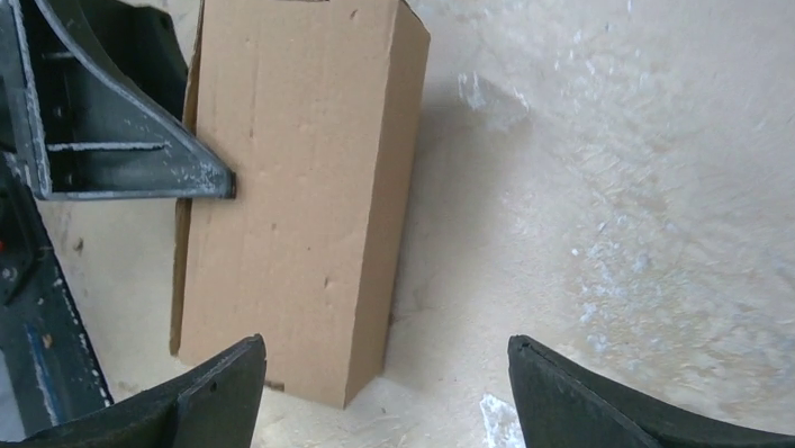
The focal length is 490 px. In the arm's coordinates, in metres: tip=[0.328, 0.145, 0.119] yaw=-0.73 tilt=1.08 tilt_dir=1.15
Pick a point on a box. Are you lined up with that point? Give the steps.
Box: at (309, 59)
Going straight down, the gripper lands at: (498, 370)
Offset right in the image ≈ -0.046 m
Offset up in the image ≈ 0.132 m
Image right, in the arm's axes = (cos(yaw), sin(yaw)) = (cos(-0.73), sin(-0.73)) = (0.745, -0.667)
Image up, in the arm's axes = (-sin(yaw), cos(yaw)) = (0.667, 0.745)
Move = offset right × image right + offset up × image up = -0.046 × (0.745, -0.667) + 0.132 × (0.667, 0.745) = (0.054, 0.129) m
Goal = tip + move = (0.328, 0.145) + (0.054, 0.129) = (0.382, 0.274) m
Length of the move = √(0.054² + 0.129²) = 0.140 m
Lined up (within 0.02 m)? 0.140 ≥ 0.02, so no
